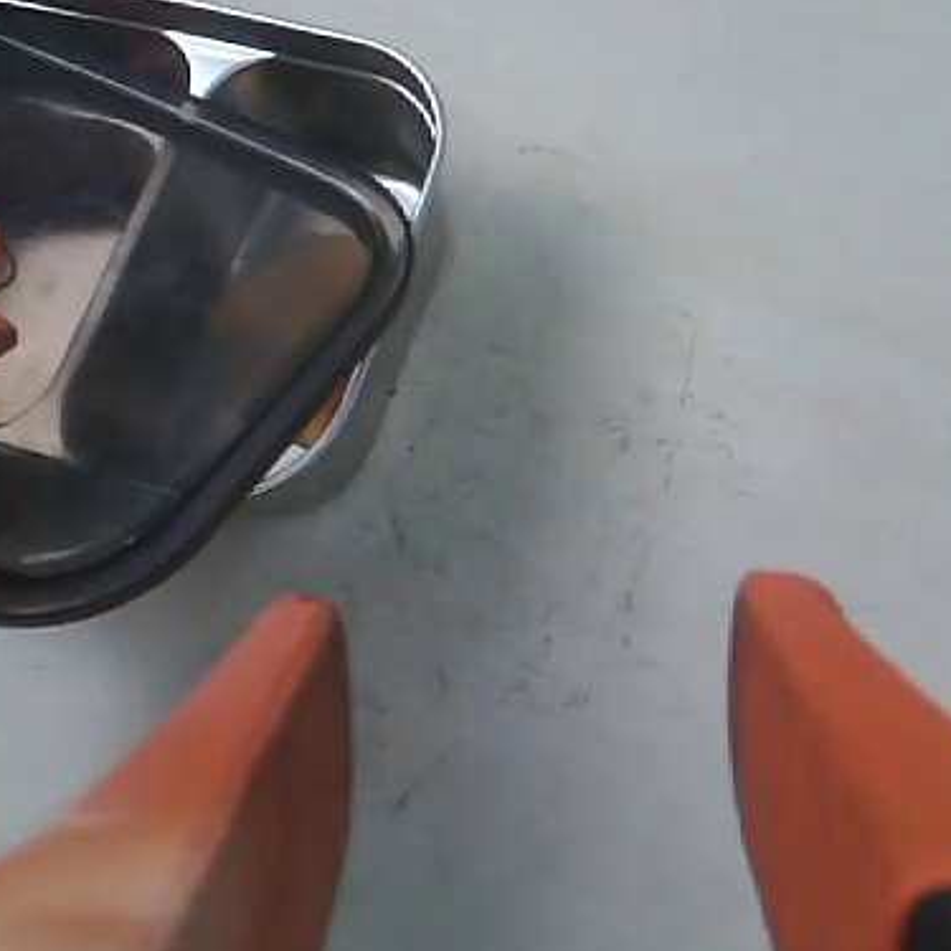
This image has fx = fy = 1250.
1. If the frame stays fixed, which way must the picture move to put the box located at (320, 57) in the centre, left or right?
right
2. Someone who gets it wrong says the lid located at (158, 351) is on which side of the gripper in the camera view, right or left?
right
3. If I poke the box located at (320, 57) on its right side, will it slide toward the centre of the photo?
no
